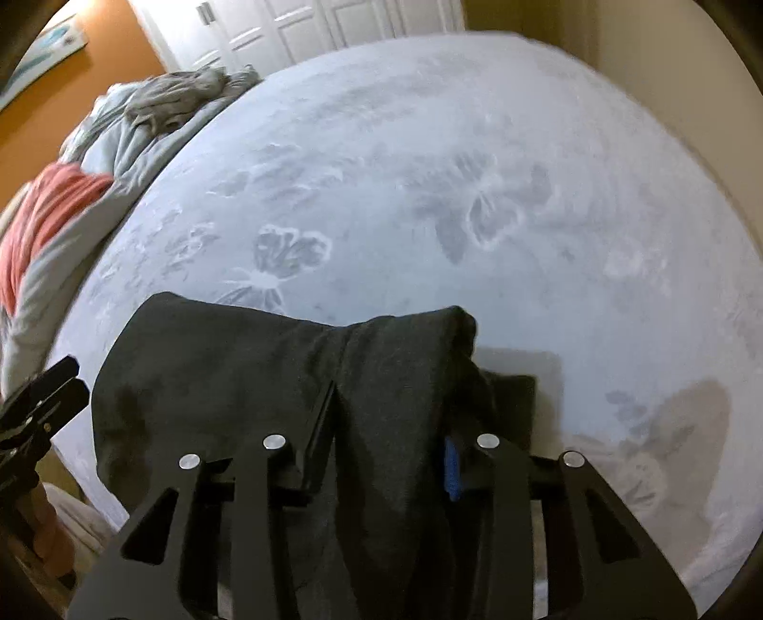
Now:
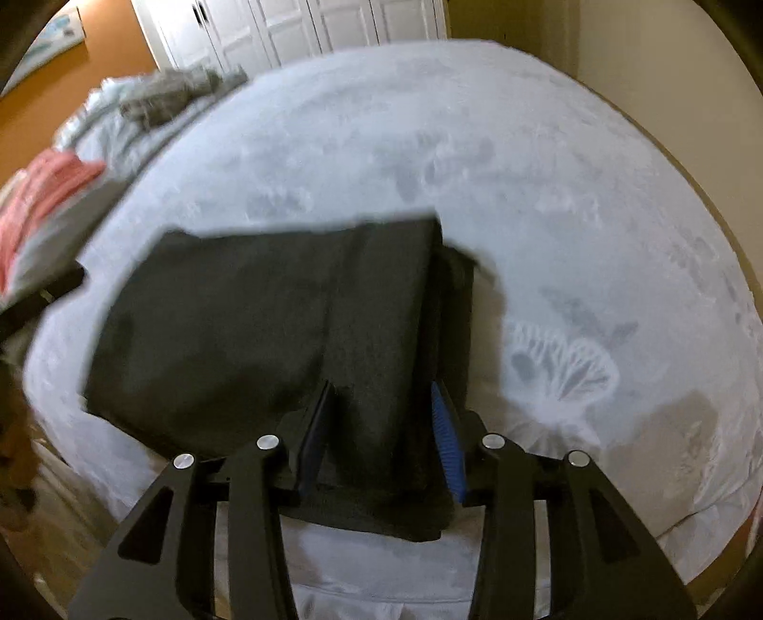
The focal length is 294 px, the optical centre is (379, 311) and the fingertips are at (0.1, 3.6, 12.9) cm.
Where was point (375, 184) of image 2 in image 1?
[409, 229]
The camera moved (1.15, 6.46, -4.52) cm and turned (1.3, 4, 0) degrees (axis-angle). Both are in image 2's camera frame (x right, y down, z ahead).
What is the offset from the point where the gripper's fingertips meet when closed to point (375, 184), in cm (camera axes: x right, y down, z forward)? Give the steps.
Match in image 1: (409, 229)
Lens distortion: too large to triangulate
Depth ≈ 26.9 cm
Right of the camera ≈ -0.4 cm
Down from the camera ≈ -12.3 cm
Offset = (right, down, depth) - fingertips = (-0.4, -12.3, 26.9) - (0.1, 3.6, 12.9) = (-0.5, -15.9, 14.0) cm
Would the fingertips close on that exact spot? no
